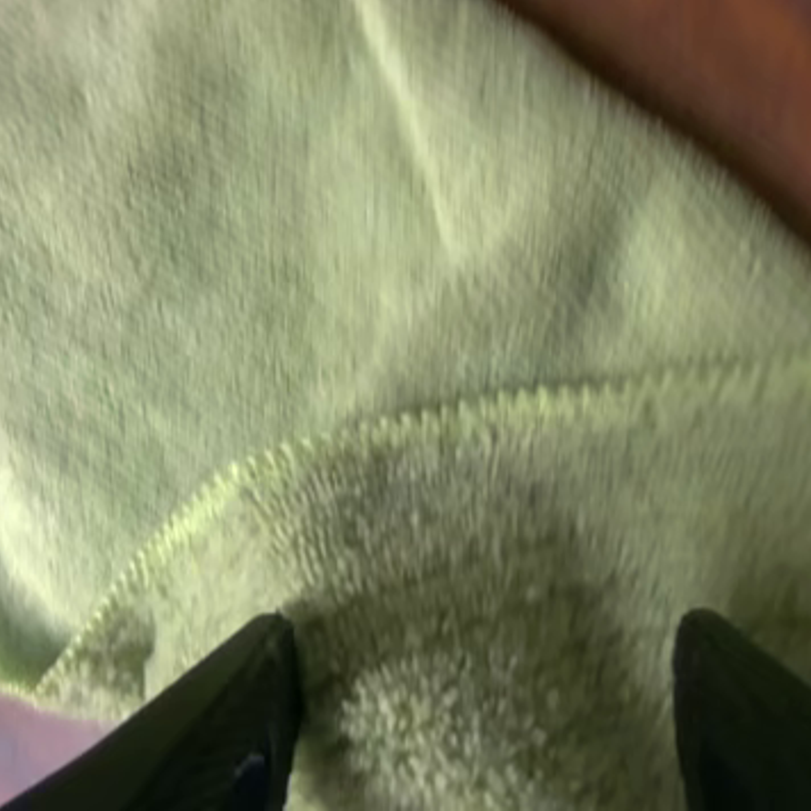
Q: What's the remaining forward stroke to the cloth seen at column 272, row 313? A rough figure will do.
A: 2 inches from the fingertips.
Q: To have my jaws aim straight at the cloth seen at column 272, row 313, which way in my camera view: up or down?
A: Camera frame says up.
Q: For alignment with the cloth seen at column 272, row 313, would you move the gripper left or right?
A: left
